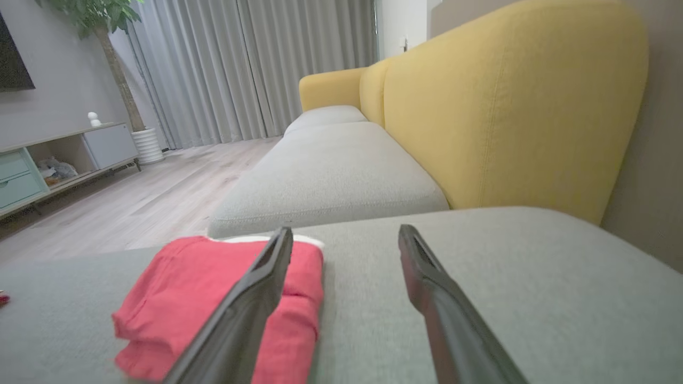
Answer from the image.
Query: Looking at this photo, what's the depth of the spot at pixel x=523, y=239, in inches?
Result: 13.0 inches
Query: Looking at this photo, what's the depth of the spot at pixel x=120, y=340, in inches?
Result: 9.2 inches
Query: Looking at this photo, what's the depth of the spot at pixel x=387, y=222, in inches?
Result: 15.9 inches
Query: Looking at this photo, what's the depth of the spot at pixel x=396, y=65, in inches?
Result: 45.2 inches
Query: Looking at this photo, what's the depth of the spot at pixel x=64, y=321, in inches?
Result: 10.5 inches
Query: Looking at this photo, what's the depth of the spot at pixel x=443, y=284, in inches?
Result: 3.2 inches
